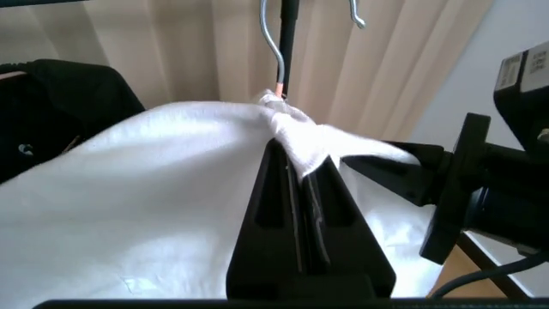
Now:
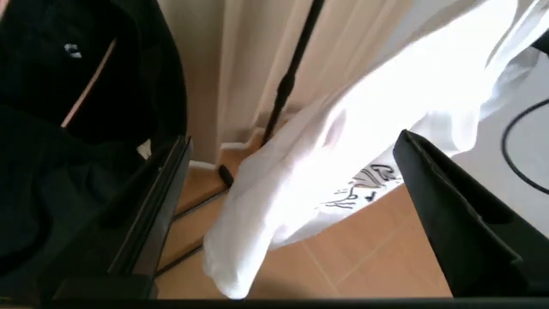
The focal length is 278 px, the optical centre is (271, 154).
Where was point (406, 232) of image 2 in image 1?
out of view
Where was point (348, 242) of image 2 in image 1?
out of view
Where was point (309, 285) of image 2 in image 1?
out of view
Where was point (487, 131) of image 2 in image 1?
out of view
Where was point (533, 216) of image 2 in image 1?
out of view
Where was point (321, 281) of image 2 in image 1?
out of view
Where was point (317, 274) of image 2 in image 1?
out of view
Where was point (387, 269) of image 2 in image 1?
out of view
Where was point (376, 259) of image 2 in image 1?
out of view
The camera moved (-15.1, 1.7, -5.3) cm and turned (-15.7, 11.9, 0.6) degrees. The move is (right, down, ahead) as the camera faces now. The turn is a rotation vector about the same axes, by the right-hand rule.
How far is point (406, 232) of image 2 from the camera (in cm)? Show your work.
In image 1: out of view, so can't triangulate
Estimated depth ≈ 136.2 cm
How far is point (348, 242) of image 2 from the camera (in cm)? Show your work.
In image 1: out of view, so can't triangulate
Estimated depth ≈ 128.8 cm
